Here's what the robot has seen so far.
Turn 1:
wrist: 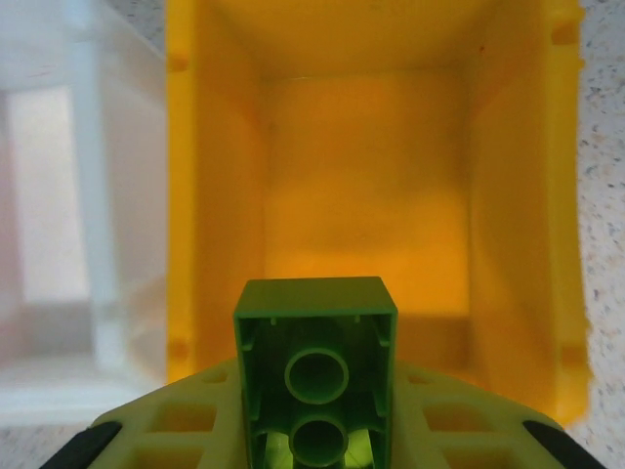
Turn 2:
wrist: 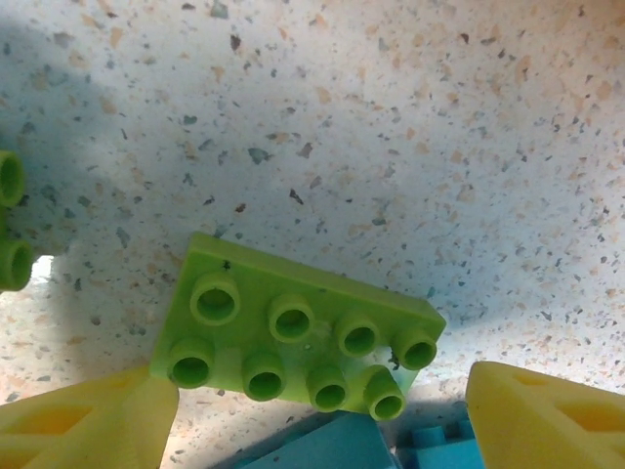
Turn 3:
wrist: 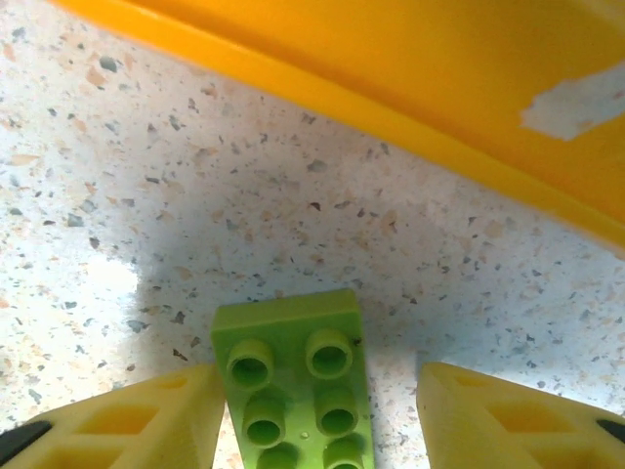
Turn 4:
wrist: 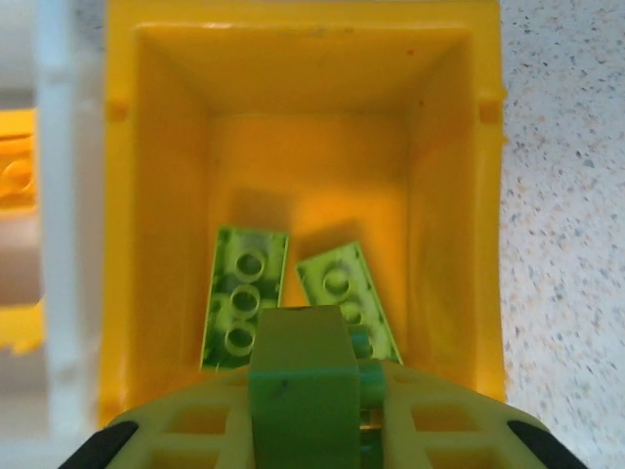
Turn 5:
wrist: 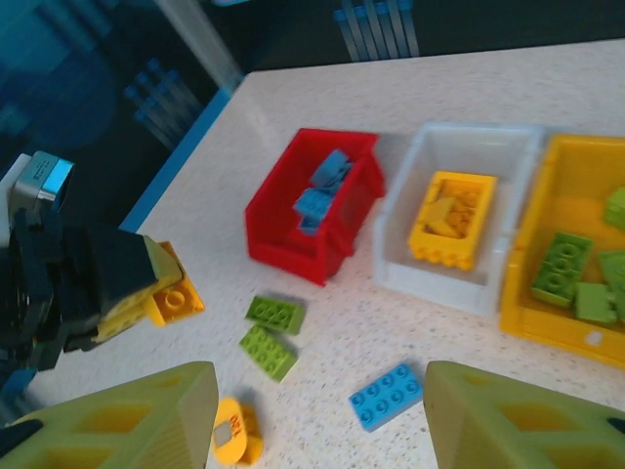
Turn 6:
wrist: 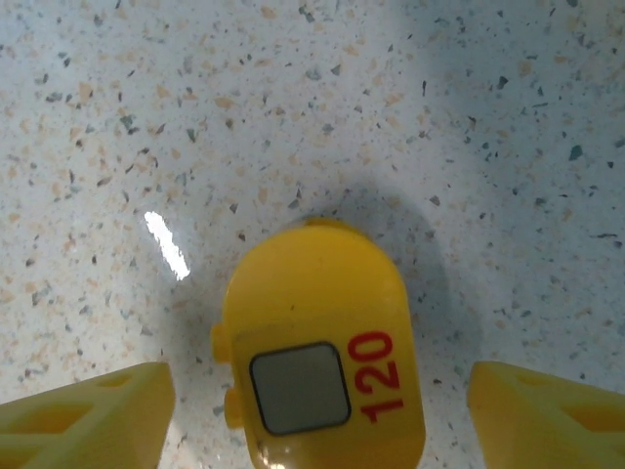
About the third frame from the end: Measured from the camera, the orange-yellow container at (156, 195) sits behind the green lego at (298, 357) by 0.062 m.
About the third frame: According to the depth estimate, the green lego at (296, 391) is 0.085 m from the camera.
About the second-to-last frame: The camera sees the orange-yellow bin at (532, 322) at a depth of 0.305 m.
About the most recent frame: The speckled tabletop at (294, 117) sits 0.104 m from the camera.
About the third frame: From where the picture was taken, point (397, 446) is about 0.105 m away.
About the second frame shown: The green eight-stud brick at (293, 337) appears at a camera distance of 0.083 m.
